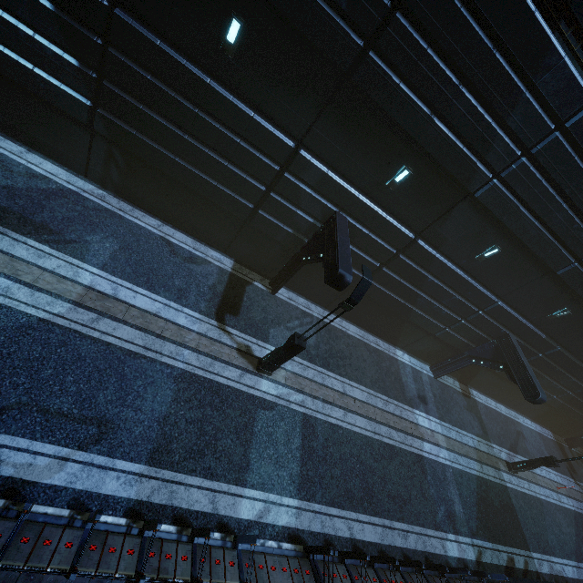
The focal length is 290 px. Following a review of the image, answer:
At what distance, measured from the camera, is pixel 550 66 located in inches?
304

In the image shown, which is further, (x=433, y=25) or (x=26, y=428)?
(x=433, y=25)

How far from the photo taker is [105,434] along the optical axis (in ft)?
24.4

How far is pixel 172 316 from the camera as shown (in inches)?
407

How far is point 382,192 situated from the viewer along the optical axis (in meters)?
10.8

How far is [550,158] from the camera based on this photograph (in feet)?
30.7

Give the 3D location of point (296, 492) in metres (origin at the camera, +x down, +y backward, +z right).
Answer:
(6.51, -9.45, 0.16)

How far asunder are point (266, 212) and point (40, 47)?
7.99 m

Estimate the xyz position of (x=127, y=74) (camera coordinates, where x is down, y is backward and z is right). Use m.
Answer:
(-6.42, -8.62, -4.86)

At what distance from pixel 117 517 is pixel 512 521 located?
1872 centimetres

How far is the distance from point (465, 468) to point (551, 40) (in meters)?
17.6

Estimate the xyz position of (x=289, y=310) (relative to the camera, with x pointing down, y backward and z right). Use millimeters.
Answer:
(899, -14031, -110)

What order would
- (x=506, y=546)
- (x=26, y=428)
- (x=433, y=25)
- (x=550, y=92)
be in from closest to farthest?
1. (x=26, y=428)
2. (x=433, y=25)
3. (x=550, y=92)
4. (x=506, y=546)

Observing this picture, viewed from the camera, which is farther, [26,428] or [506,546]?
[506,546]

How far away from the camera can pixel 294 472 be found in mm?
9789

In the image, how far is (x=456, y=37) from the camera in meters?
7.48

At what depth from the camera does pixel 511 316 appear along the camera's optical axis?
1475 cm

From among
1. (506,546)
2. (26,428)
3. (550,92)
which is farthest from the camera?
(506,546)

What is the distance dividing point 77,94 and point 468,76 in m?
11.7

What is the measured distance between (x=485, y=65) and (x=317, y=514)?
14.1 meters

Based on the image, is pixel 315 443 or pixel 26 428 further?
pixel 315 443

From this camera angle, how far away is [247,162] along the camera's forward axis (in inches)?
402

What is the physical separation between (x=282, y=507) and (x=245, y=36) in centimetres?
1367
